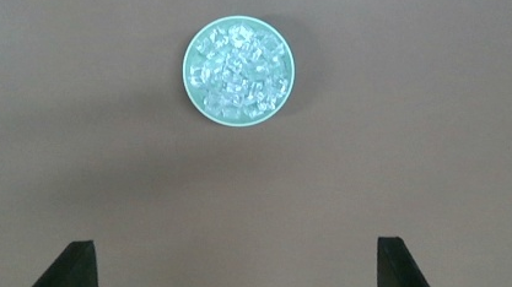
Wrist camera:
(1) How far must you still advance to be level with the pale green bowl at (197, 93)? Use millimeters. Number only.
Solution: 417
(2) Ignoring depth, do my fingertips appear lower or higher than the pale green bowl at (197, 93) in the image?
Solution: Lower.
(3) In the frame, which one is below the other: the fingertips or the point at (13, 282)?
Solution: The point at (13, 282).
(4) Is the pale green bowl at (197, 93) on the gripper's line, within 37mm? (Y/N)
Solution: N.
